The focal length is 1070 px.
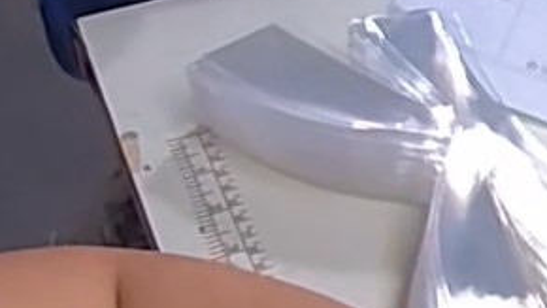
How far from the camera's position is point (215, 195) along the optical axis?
56.3 centimetres

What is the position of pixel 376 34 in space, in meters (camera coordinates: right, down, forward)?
(0.055, -0.063, 0.567)

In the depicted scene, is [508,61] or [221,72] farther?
[508,61]

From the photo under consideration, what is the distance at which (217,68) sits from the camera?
0.55 m

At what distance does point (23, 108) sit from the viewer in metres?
1.64

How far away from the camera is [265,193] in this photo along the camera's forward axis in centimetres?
56.3

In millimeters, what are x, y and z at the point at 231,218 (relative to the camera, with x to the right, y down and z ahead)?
(-22, 33, 556)

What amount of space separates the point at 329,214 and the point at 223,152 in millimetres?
68

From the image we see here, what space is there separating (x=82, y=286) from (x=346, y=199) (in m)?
0.20

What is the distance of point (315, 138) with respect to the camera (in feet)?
1.79

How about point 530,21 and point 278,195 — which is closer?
point 278,195

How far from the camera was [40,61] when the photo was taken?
1.62 metres

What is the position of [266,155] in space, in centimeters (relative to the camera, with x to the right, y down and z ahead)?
(-0.3, 0.1, 56.5)

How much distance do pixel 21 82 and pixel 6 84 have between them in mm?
24

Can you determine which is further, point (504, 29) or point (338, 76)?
point (504, 29)

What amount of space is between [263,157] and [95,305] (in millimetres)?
199

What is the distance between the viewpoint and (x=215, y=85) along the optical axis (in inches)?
21.63

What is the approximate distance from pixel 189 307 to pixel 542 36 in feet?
1.07

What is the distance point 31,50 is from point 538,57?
1.14 metres

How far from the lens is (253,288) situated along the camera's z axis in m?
0.39

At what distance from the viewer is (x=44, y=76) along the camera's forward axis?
1627 millimetres

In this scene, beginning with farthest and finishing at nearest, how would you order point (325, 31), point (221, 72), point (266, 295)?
point (325, 31) > point (221, 72) > point (266, 295)

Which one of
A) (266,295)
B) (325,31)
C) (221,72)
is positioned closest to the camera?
(266,295)
